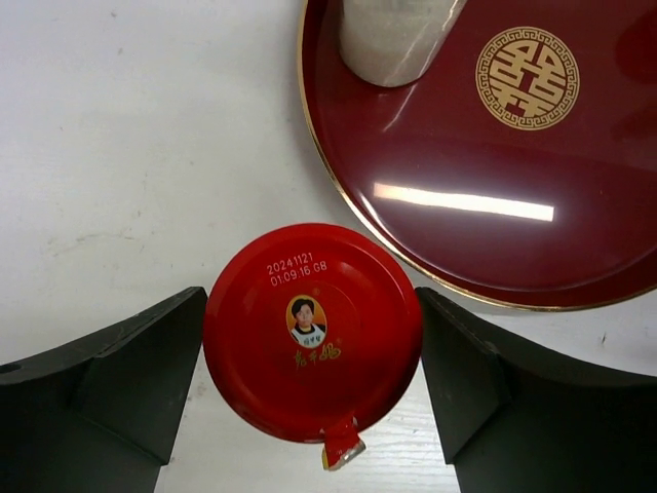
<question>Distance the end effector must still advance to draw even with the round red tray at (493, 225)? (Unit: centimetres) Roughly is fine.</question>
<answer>Estimated 9 cm.</answer>
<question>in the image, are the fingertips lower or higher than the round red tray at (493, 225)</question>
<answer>The fingertips are lower in the image.</answer>
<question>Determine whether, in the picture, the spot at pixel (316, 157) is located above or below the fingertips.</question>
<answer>In the picture, the spot at pixel (316, 157) is above the fingertips.</answer>
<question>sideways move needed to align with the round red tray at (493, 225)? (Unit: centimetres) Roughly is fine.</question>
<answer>That's 12 cm right.</answer>
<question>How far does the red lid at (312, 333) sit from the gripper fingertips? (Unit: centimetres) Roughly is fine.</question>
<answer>Distance is 3 cm.</answer>
